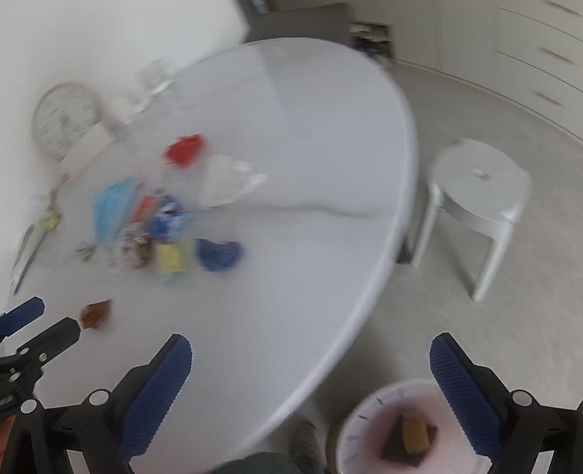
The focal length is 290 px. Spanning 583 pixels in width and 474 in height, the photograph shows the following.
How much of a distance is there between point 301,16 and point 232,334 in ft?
2.866

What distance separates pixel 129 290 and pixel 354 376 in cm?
78.6

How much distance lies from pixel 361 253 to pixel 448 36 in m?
1.874

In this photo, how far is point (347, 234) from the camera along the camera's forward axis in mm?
315

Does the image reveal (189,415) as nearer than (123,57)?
Yes

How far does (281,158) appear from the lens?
0.419m

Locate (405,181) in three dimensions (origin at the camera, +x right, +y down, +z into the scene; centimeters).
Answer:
(13.6, -6.8, 32.8)

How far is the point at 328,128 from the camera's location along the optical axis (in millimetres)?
425

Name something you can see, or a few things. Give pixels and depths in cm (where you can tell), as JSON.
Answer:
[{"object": "brown wrapper", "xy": [94, 313], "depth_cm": 37.0}, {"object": "white stool", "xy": [481, 190], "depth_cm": 62.8}, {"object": "white oval table", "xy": [292, 275], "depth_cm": 31.0}, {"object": "round clock", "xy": [64, 118]}]

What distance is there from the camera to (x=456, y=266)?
0.967m

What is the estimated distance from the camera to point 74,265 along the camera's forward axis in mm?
491

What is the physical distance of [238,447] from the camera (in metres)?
0.229

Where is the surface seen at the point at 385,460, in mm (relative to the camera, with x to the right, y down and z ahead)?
(207, 504, 493)

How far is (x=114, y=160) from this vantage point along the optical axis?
2.204ft

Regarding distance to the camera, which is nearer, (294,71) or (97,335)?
(97,335)

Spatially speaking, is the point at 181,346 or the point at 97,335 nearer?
the point at 181,346

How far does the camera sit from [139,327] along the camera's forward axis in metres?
0.346

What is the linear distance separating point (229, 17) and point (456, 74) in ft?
4.888
